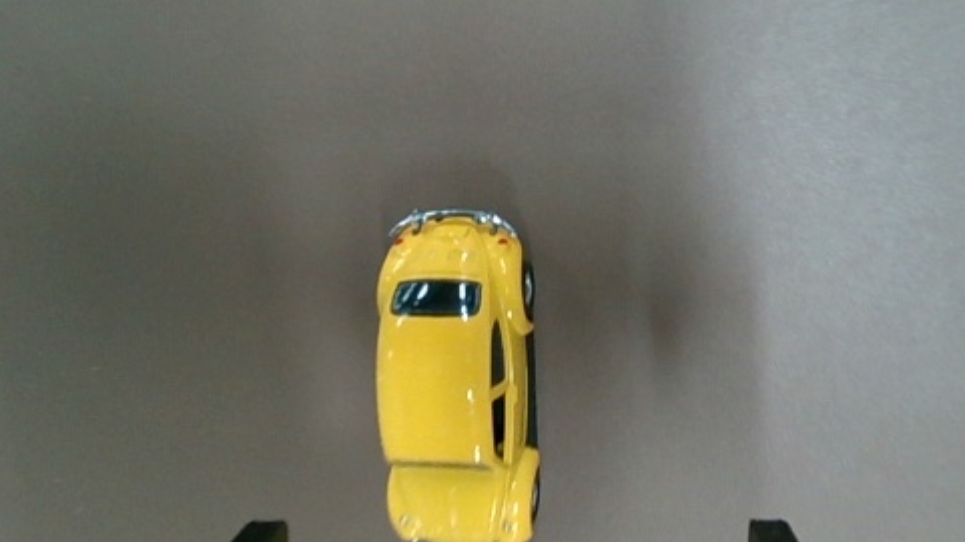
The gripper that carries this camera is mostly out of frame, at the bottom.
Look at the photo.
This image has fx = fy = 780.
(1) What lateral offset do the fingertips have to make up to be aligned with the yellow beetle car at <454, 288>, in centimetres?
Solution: left 2.3 cm
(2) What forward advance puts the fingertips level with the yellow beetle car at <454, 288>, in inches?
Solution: 2.5 in
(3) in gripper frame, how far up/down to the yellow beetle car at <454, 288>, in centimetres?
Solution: up 4.3 cm
